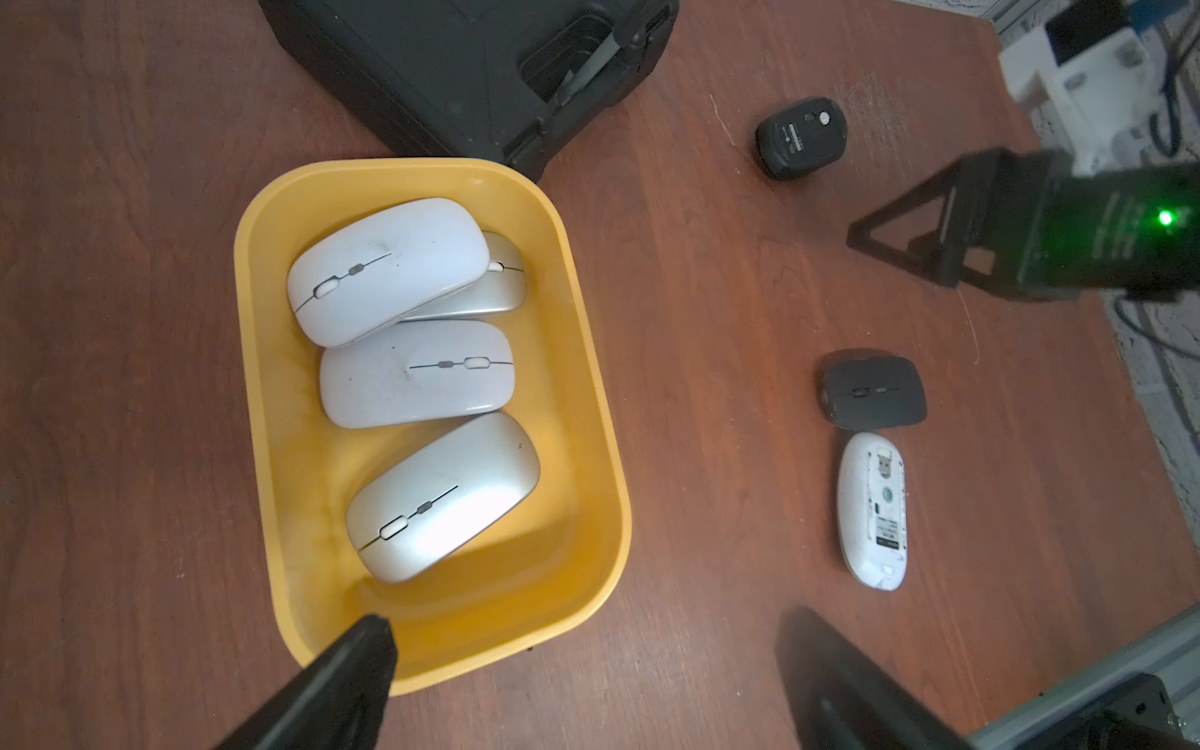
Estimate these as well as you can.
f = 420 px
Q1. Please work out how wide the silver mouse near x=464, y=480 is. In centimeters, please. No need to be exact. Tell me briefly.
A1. The physical width of the silver mouse near x=464, y=480 comes out to 6 centimeters.

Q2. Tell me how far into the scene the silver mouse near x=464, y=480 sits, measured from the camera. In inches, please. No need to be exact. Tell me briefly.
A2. From the viewpoint of this photo, the silver mouse near x=464, y=480 is 9 inches away.

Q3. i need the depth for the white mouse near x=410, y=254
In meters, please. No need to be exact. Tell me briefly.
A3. From where the picture was taken, the white mouse near x=410, y=254 is about 0.23 meters away.

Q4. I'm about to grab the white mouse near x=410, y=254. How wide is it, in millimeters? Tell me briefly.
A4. From the image, the width of the white mouse near x=410, y=254 is estimated at 55 millimeters.

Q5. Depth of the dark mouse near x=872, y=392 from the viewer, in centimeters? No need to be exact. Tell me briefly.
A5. The depth of the dark mouse near x=872, y=392 is 36 centimeters.

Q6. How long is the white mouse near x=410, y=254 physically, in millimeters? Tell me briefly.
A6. The actual length of the white mouse near x=410, y=254 is close to 109 millimeters.

